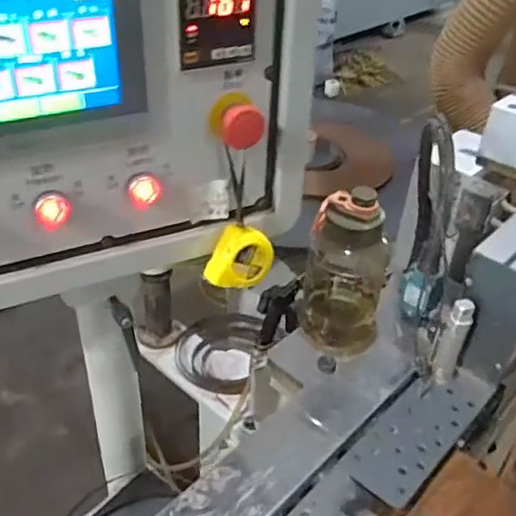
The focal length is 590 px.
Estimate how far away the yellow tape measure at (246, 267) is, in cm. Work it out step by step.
Opposite edges: (252, 227), (222, 288)
Physical size ≈ 6.8 cm
Apparent size = √((252 - 222)² + (288 - 227)²) = 68 px
Distance = focal length · physical size / apparent size = 590 · 6.8 / 68 = 59.0 cm
